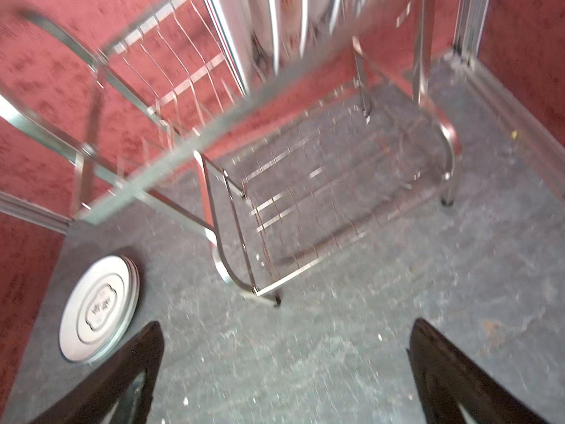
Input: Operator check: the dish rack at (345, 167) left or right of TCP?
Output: right
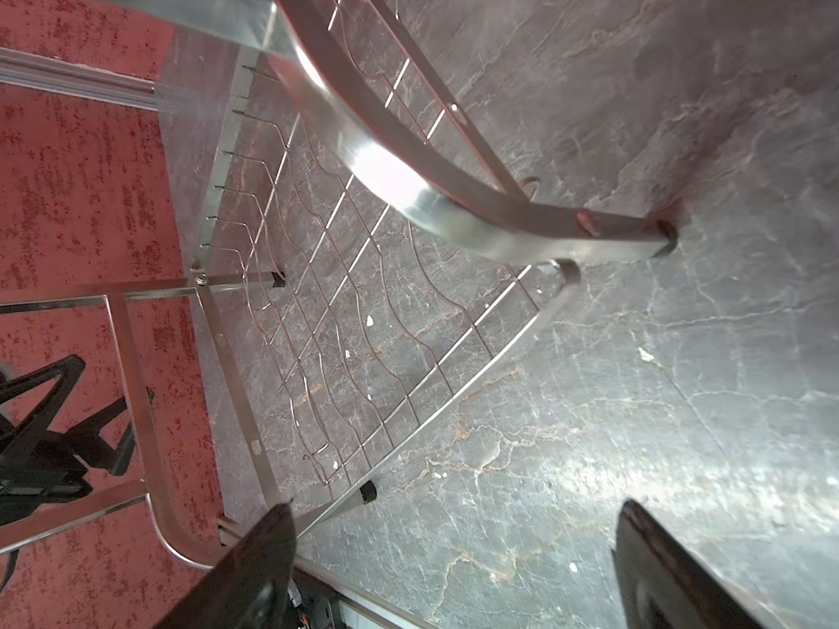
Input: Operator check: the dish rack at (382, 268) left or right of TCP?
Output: left
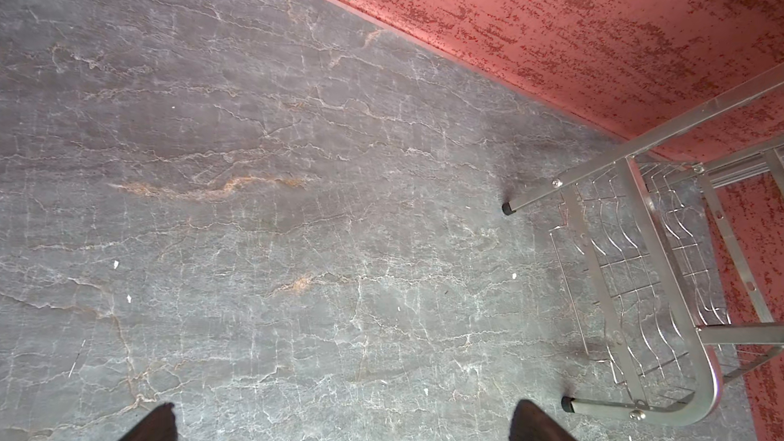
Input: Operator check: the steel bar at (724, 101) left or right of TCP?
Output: right
